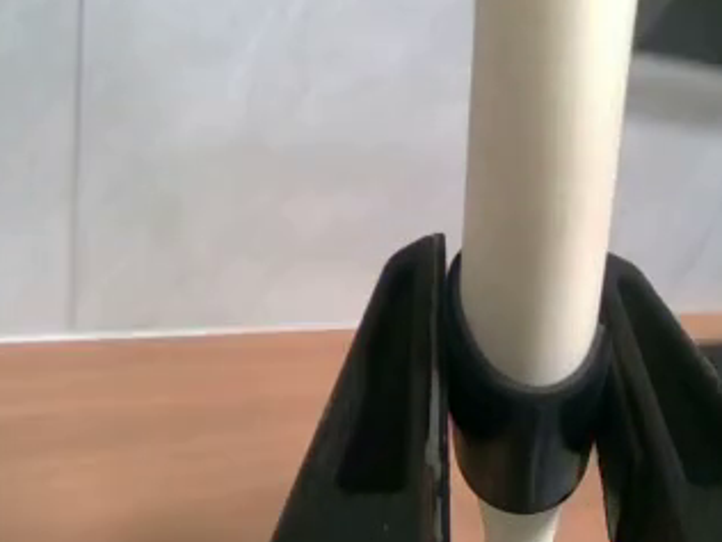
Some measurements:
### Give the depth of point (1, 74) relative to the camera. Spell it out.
Fifty-nine centimetres

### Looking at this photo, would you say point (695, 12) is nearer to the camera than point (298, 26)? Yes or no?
Yes

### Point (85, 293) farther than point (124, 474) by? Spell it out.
Thirteen centimetres

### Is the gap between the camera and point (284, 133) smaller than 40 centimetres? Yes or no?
No

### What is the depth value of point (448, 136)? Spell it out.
Seventy-five centimetres

